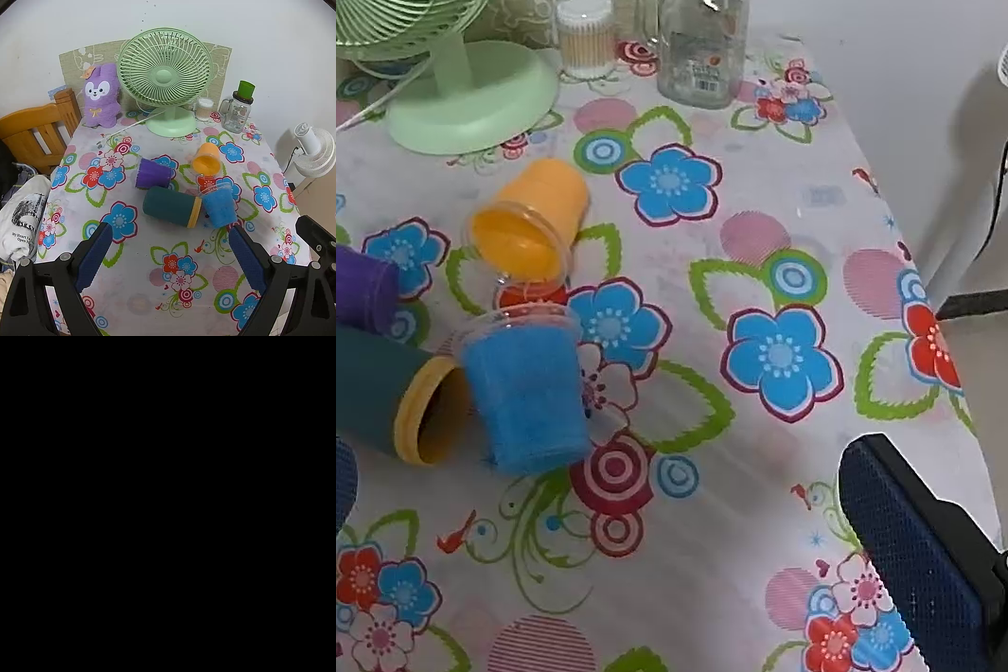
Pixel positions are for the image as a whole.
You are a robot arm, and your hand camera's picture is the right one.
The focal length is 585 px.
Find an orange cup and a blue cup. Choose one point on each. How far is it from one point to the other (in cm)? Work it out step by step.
Orange cup: pixel (529, 222), depth ≈ 36.1 cm
Blue cup: pixel (524, 391), depth ≈ 30.5 cm
Offset across the image ≈ 9.5 cm
Depth offset = 36.1 − 30.5 = 5.6 cm
Total distance = √(offset across the image² + depth offset²) = √(9.5² + 5.6²) = 11.0 cm
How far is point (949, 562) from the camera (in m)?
0.07
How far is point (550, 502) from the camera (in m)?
0.32
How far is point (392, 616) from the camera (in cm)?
28.1
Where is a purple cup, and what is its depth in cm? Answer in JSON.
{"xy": [337, 282], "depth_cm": 36.1}
